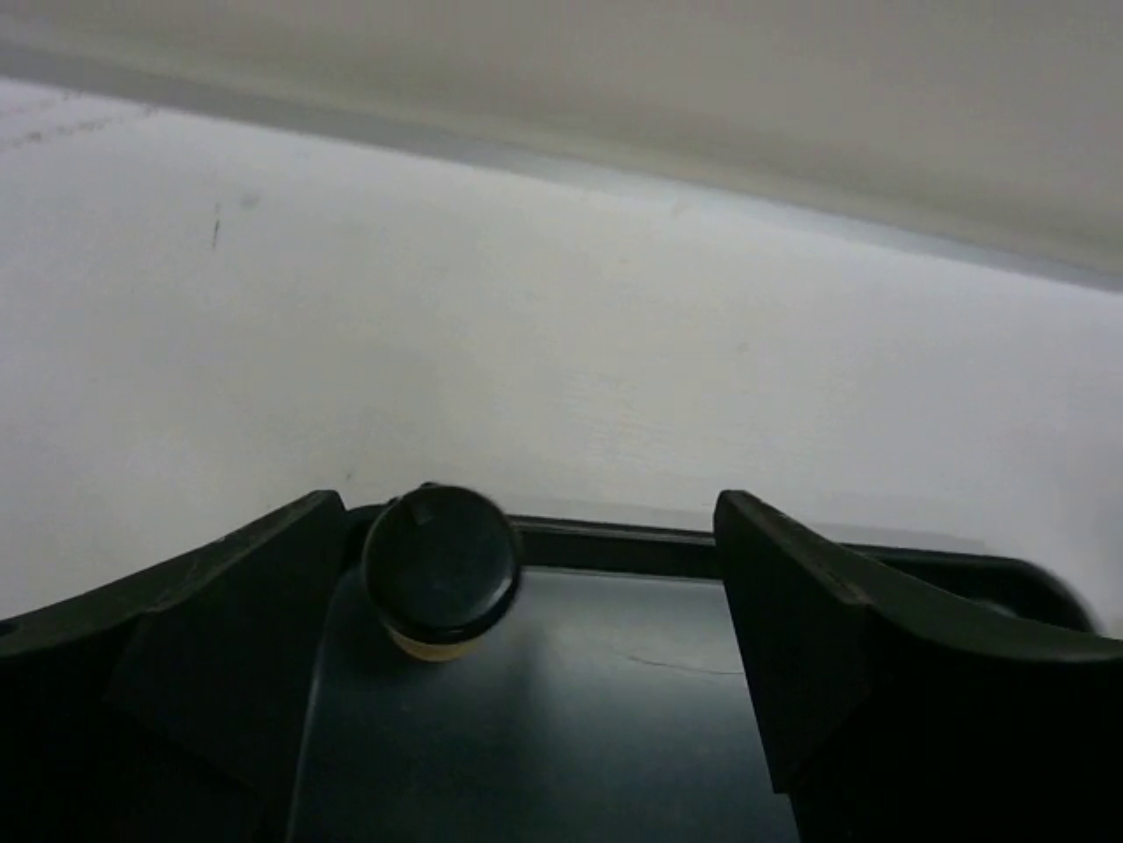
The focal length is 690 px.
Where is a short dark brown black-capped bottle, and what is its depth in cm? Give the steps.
Position in the image: (443, 552)
Opposite edges: (382, 620), (500, 509)
Size in the image = √((500 − 382)² + (620 − 509)²) = 162 px
True size ≈ 4.1 cm
Distance = focal length × true size / size in the image = 690 × 4.1 / 162 = 17.5 cm
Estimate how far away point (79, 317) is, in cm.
28.8
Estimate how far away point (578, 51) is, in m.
0.314
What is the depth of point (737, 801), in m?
0.264
